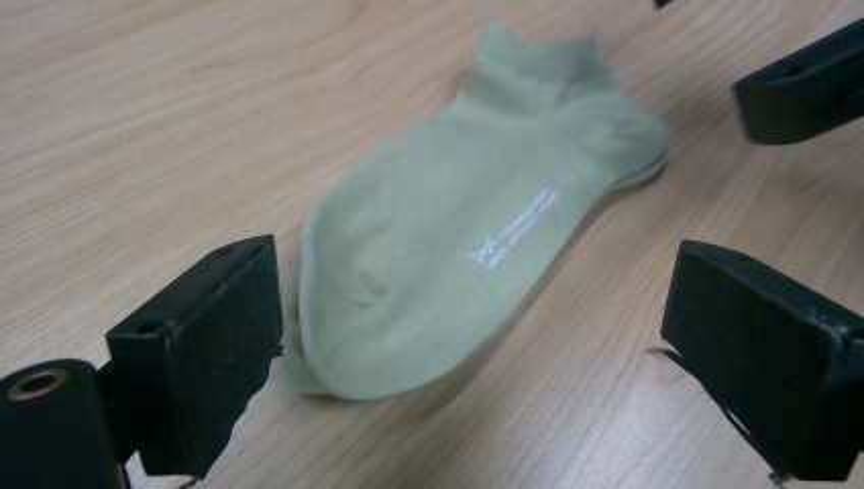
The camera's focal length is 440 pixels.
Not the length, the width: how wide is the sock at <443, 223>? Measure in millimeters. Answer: 77mm
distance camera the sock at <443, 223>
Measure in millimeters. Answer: 170mm
